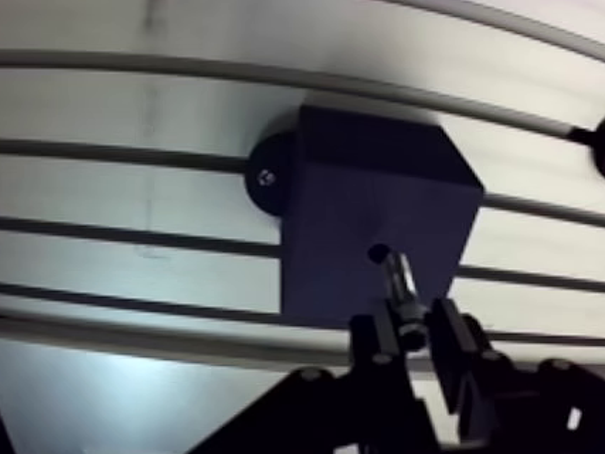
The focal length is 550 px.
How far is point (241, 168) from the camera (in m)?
0.281
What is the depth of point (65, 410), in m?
0.361
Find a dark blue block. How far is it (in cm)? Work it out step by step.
Location: (387, 189)
Edges: (287, 210), (466, 238)
Size in pixels = √((466 - 287)² + (238 - 210)²) = 181 px
Actual size ≈ 7.6 cm
Distance = focal length × actual size / size in pixels = 550 × 7.6 / 181 = 23.1 cm
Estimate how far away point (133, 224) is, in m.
0.291
